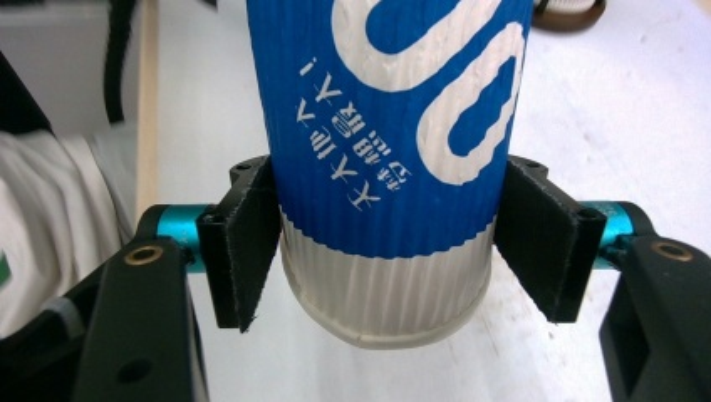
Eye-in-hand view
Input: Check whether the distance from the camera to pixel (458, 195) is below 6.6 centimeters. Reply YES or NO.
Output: NO
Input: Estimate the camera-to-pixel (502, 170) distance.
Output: 9.2 centimeters
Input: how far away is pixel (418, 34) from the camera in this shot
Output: 6.7 centimeters
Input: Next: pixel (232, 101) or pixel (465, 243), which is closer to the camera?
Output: pixel (465, 243)
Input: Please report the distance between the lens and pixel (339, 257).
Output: 8.9 centimeters
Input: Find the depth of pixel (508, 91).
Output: 7.9 centimeters
